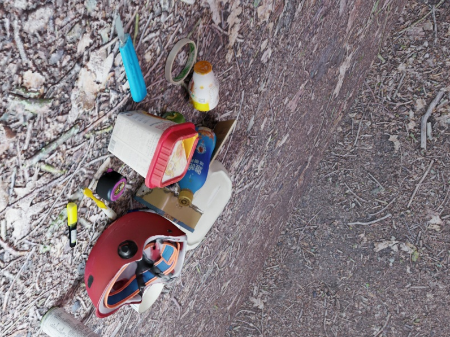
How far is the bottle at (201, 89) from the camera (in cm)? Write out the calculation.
Edges: (203, 60), (203, 111)
Real size ~ 10.3 cm
Size in pixels = 111 - 60 = 51 px
Focal length ~ 520 px
Depth = focal length * real size / size in pixels = 520 * 10.3 / 51 = 105.0 cm
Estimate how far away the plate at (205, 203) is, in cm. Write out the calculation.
Edges: (230, 177), (187, 249)
Real size ~ 22.0 cm
Size in pixels = sqrt((230 - 187)**2 + (249 - 177)**2) = 84 px
Depth = focal length * real size / size in pixels = 520 * 22.0 / 84 = 136.2 cm
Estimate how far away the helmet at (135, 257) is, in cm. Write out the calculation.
Edges: (138, 209), (138, 312)
Real size ~ 21.1 cm
Size in pixels = 312 - 209 = 103 px
Depth = focal length * real size / size in pixels = 520 * 21.1 / 103 = 106.5 cm
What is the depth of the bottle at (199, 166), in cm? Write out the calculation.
Edges: (210, 128), (183, 206)
Real size ~ 17.9 cm
Size in pixels = sqrt((210 - 183)**2 + (206 - 128)**2) = 83 px
Depth = focal length * real size / size in pixels = 520 * 17.9 / 83 = 112.1 cm
